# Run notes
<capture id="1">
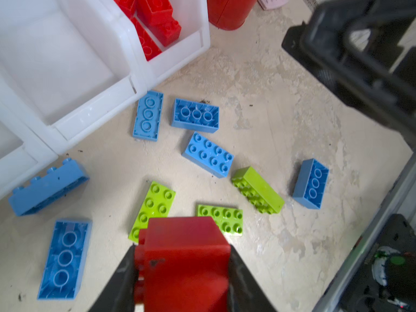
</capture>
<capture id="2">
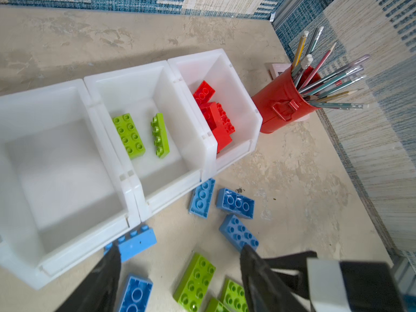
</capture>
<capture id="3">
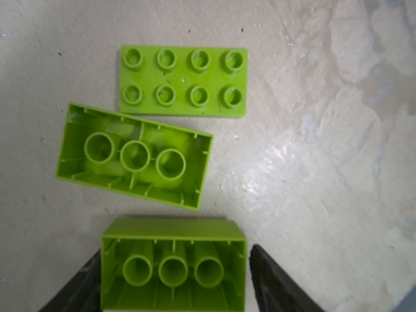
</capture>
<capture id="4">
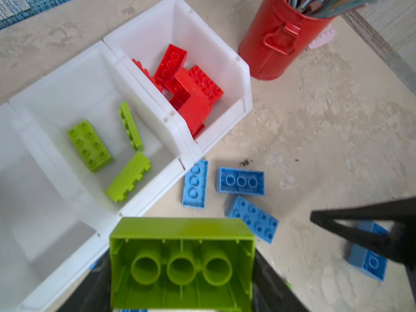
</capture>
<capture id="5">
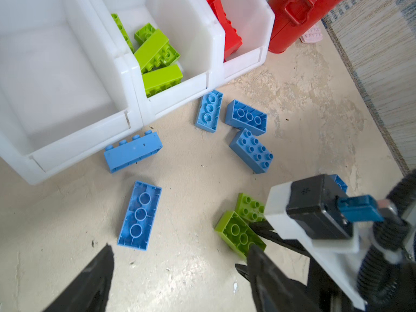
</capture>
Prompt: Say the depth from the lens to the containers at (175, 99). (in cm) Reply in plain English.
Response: Relative to the camera, the containers at (175, 99) sit at a depth of 22.2 centimeters.

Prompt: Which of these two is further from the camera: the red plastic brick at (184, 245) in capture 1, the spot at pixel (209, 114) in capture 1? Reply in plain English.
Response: Ranking the red plastic brick at (184, 245) in capture 1 and the spot at pixel (209, 114) in capture 1 by depth, the farther comes out as the spot at pixel (209, 114) in capture 1.

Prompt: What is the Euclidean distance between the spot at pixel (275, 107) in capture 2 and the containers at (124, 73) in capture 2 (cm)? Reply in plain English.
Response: Between the spot at pixel (275, 107) in capture 2 and the containers at (124, 73) in capture 2, the distance is 28.0 centimeters.

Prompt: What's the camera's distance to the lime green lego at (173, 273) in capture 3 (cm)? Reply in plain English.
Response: The camera is separated from the lime green lego at (173, 273) in capture 3 by 8.4 centimeters.

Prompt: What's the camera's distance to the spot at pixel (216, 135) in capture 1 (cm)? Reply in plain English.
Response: Along the camera's viewing axis, the spot at pixel (216, 135) in capture 1 is 27.7 centimeters out.

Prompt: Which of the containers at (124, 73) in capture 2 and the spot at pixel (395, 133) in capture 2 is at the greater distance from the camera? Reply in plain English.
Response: Measured from the camera, the farther of the containers at (124, 73) in capture 2 and the spot at pixel (395, 133) in capture 2 is the spot at pixel (395, 133) in capture 2.

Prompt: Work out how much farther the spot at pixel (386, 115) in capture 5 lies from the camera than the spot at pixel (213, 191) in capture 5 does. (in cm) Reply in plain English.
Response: The depth offset of the spot at pixel (386, 115) in capture 5 relative to the spot at pixel (213, 191) in capture 5 is 28.1 centimeters.

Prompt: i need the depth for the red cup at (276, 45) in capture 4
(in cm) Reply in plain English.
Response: The depth at the red cup at (276, 45) in capture 4 is 26.5 centimeters.

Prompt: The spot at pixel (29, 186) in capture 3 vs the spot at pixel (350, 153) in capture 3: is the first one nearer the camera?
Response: Yes.

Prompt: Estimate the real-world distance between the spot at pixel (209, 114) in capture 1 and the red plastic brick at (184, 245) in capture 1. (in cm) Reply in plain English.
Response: The 3D distance between the spot at pixel (209, 114) in capture 1 and the red plastic brick at (184, 245) in capture 1 comes to 19.7 centimeters.

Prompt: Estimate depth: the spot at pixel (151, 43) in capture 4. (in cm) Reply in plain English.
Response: From the look of it, the spot at pixel (151, 43) in capture 4 is 25.8 centimeters from the camera.

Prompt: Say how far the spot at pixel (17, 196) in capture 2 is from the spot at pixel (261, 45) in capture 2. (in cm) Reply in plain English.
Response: The spot at pixel (261, 45) in capture 2 lies at a distance from the spot at pixel (17, 196) in capture 2 of about 61.4 centimeters.

